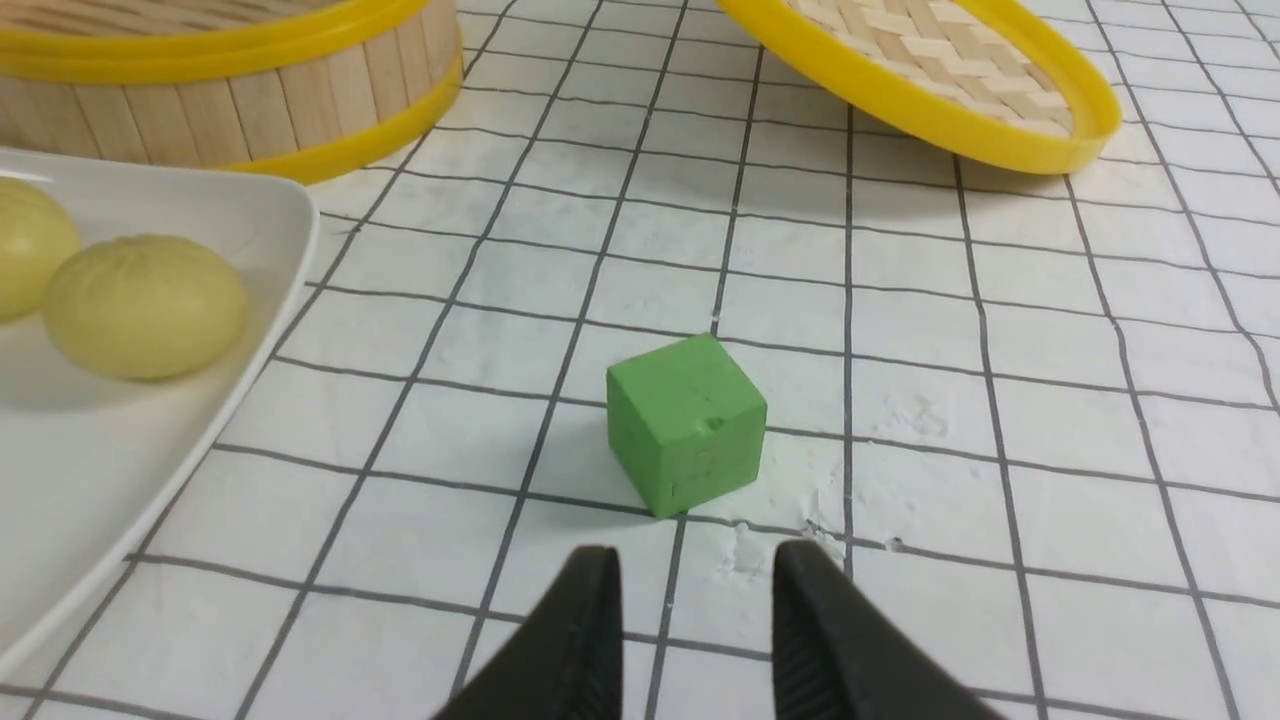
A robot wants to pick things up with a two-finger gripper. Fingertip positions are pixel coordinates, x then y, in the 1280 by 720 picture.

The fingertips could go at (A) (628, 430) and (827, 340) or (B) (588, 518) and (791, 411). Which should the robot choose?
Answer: B

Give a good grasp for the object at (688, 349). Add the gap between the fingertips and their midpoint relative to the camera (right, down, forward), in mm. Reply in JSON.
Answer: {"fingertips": [[591, 408], [785, 486]], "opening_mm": 65, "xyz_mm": [8, 21, 274]}

